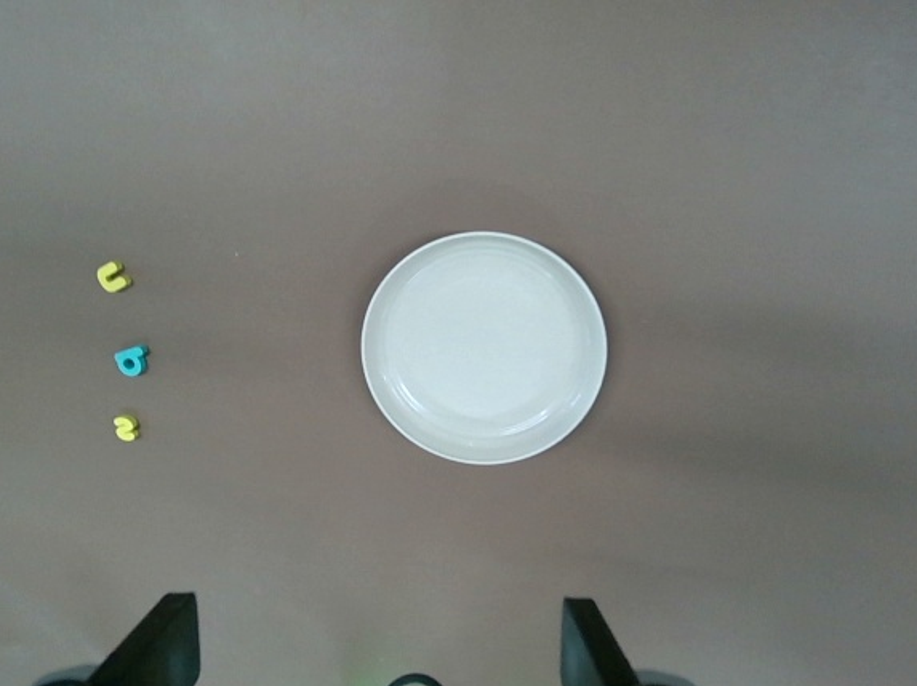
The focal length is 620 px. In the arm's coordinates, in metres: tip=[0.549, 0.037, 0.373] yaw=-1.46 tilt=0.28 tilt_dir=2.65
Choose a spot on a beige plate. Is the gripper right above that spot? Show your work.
Beige plate: at (485, 346)
Going straight down, the gripper lands at: (481, 306)
Error right in the picture ~ 0.004 m
Error up in the picture ~ -0.035 m
Picture right, in the arm's axes = (cos(yaw), sin(yaw)) = (cos(-1.46), sin(-1.46)) = (0.111, -0.994)
Picture up, in the arm's axes = (-sin(yaw), cos(yaw)) = (0.994, 0.111)
Move = error right * picture right + error up * picture up = 0.004 * (0.111, -0.994) + (-0.035) * (0.994, 0.111) = (-0.034, -0.008) m
New position = tip + move = (0.549, 0.037) + (-0.034, -0.008) = (0.515, 0.029) m
Length of the move = sqrt((-0.034)**2 + (-0.008)**2) = 0.035 m
Lined up (within 0.02 m)? 0.035 >= 0.02, so no
